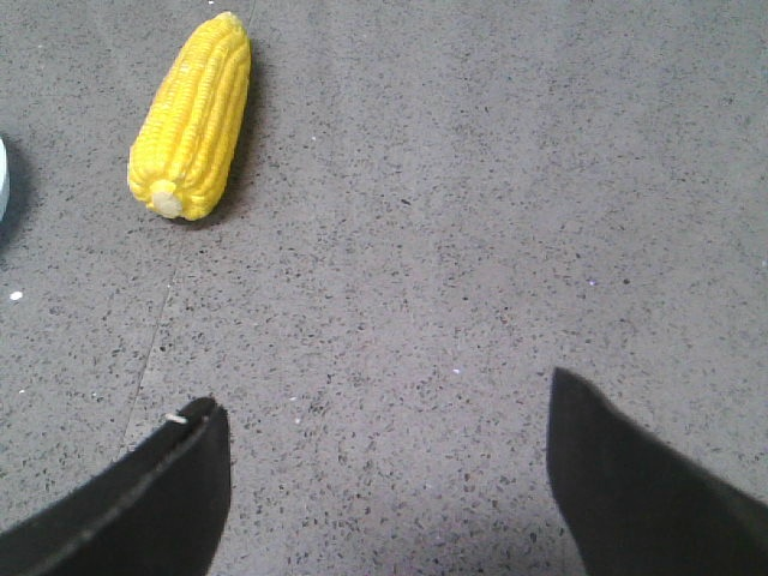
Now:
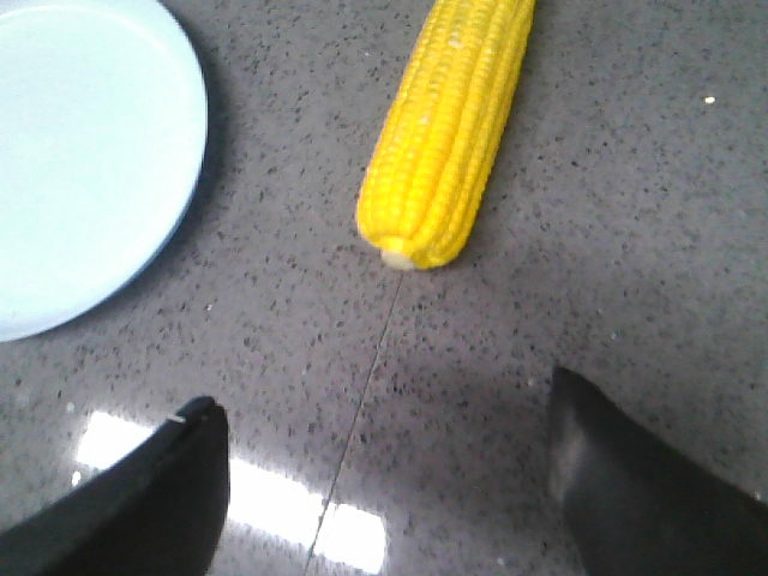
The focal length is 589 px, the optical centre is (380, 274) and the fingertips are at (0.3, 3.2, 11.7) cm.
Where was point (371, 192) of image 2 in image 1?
[139, 155]
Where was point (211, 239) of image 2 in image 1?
[18, 251]
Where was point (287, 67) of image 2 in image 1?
[78, 139]
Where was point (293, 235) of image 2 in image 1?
[89, 233]
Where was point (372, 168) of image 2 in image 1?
[138, 143]
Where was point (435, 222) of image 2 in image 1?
[194, 171]
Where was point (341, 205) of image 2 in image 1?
[128, 206]
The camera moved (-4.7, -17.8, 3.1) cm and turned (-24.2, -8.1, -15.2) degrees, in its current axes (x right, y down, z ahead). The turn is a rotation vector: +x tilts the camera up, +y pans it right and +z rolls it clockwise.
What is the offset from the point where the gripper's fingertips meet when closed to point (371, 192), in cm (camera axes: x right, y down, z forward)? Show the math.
Match in image 1: (139, 155)
Lens distortion: small
With the camera's turn undone = (139, 155) rotated by (24.2, 8.1, 15.2) degrees = (272, -196)
Parallax in y = -196 - 192 = -388 px
Pixels from centre = -196 - 274 = -470 px
Depth = (focal length * move down - pixels from centre * move ahead) / parallax = (589 * (-17.8) - (-470) * 3.1) / (-388) = (-10484.2 - (-1457)) / (-388) = -9027.2 / (-388) = 23.3 cm
Right of the camera = (x - centre x) * depth / focal length = (371 - 380) * 23.3 / 589 = -0.4 cm
Down from the camera = (y - centre y) * depth / focal length = (192 - 274) * 23.3 / 589 = -3.2 cm
Offset = (right, down, depth) - fingertips = (-0.4, -3.2, 23.3) - (0.3, 3.2, 11.7) = (-0.7, -6.4, 11.6) cm
Between the fingers? no
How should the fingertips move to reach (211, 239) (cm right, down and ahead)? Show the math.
Match in image 1: (18, 251)
Lens distortion: small
With the camera's turn undone = (18, 251) rotated by (24.2, 8.1, 15.2) degrees = (135, -99)
Parallax in y = -99 - 239 = -338 px
Pixels from centre = -99 - 274 = -373 px
Depth = (focal length * move down - pixels from centre * move ahead) / parallax = (589 * (-17.8) - (-373) * 3.1) / (-338) = (-10484.2 - (-1156.3)) / (-338) = -9327.9 / (-338) = 27.6 cm
Right of the camera = (x - centre x) * depth / focal length = (211 - 380) * 27.6 / 589 = -7.9 cm
Down from the camera = (y - centre y) * depth / focal length = (239 - 274) * 27.6 / 589 = -1.6 cm
Offset = (right, down, depth) - fingertips = (-7.9, -1.6, 27.6) - (0.3, 3.2, 11.7) = (-8.2, -4.8, 15.9) cm
Between the fingers? no
